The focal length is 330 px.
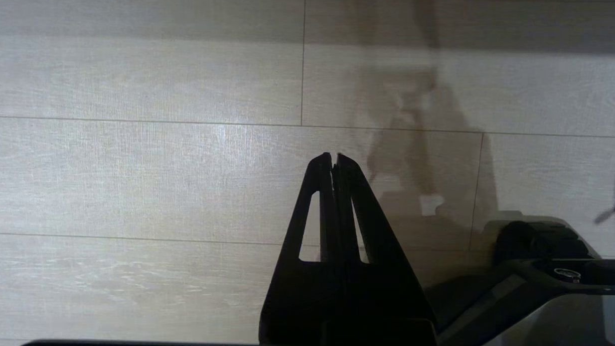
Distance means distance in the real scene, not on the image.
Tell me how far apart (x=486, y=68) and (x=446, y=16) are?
0.099 meters

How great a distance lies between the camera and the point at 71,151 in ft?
1.727

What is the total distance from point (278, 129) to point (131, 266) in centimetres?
34.5

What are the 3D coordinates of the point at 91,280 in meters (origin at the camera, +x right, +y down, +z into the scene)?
(-0.376, 0.187, 0.557)

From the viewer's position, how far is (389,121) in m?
0.515

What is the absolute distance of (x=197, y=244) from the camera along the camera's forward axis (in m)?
0.545

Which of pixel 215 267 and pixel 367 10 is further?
pixel 215 267

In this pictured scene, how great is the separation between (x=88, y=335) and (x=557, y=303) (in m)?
0.695

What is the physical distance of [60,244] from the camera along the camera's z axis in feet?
1.801

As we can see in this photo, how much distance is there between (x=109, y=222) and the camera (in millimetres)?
542

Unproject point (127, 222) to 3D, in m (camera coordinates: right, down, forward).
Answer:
(-0.302, 0.082, 0.541)

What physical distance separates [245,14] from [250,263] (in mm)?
394

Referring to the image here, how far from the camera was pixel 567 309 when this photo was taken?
29.4cm

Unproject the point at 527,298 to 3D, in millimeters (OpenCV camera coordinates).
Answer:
(207, 118, 306)

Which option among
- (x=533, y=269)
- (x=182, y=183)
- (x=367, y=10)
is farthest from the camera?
(x=182, y=183)

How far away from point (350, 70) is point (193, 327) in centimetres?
50.9

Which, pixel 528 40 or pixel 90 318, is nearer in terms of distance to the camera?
pixel 528 40

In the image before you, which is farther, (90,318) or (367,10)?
(90,318)

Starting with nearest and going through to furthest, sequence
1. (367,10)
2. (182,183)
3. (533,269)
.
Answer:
(533,269)
(367,10)
(182,183)

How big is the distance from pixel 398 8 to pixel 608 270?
0.413 metres

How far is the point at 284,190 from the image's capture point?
0.531 meters

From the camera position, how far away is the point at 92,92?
512 mm

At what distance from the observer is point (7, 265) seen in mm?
556
